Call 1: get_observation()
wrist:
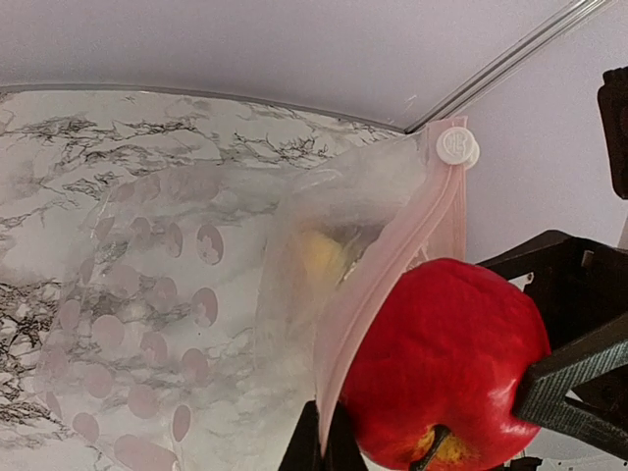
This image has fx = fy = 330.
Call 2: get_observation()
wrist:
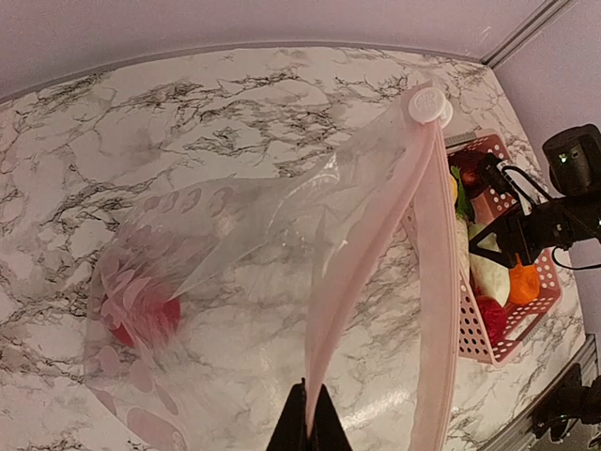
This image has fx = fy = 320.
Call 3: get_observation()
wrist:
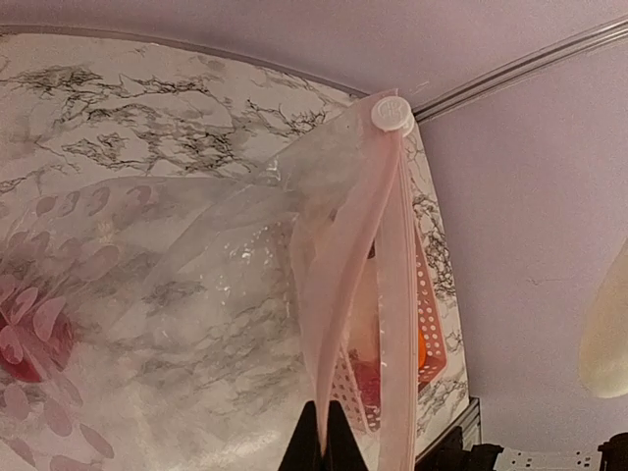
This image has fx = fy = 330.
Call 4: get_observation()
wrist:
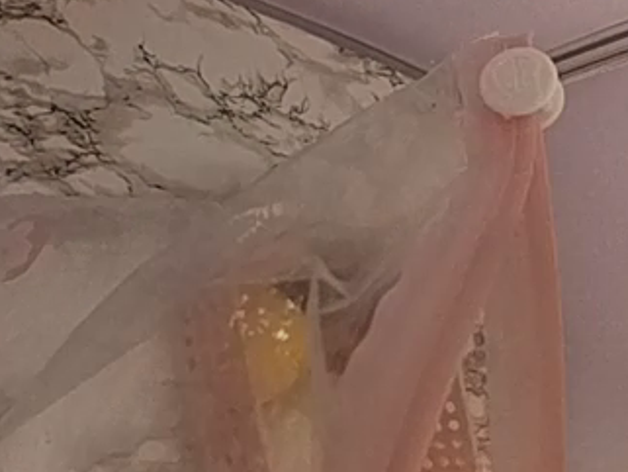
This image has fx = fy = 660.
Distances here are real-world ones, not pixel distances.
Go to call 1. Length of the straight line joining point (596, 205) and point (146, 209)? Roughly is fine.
around 73 cm

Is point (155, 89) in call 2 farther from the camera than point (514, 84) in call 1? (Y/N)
N

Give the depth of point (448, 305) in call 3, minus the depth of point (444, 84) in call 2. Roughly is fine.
13 cm

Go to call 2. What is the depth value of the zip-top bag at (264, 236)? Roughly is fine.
around 36 cm

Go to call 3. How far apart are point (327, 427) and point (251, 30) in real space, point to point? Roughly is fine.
around 50 cm

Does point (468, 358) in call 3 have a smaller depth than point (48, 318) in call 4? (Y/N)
N

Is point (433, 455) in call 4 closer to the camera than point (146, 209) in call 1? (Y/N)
N

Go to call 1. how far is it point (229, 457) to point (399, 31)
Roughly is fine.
around 65 cm

